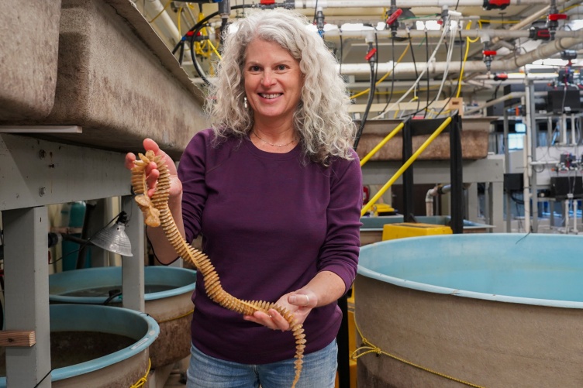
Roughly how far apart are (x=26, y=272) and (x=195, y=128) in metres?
1.19

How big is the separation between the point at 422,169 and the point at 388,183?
633mm

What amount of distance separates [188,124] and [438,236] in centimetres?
121

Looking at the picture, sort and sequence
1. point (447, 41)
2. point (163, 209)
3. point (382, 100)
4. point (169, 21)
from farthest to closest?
point (382, 100) → point (447, 41) → point (169, 21) → point (163, 209)

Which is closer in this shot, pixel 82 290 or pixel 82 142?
pixel 82 142

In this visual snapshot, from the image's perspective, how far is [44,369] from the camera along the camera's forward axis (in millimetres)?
1160

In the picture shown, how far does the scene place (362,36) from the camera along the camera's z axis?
4055 mm

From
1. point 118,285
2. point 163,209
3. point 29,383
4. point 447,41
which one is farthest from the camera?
point 447,41

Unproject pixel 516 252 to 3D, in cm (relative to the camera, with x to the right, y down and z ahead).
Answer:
(104, 27, 240)

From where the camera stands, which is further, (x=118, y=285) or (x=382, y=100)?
(x=382, y=100)

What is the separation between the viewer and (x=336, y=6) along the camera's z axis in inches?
136

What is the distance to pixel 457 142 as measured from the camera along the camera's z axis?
118 inches

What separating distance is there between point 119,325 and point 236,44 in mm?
1188

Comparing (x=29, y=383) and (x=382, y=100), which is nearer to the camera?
(x=29, y=383)

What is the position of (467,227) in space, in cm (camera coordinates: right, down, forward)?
(126, 24, 372)

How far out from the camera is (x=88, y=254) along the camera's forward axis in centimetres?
332

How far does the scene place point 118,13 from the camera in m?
0.94

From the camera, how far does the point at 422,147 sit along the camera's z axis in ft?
9.63

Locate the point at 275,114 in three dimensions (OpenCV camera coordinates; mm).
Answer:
(-31, -157, 1024)

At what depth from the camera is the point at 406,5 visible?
348 centimetres

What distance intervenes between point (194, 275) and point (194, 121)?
849mm

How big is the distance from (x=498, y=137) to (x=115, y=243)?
7.61 m

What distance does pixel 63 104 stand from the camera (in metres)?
0.82
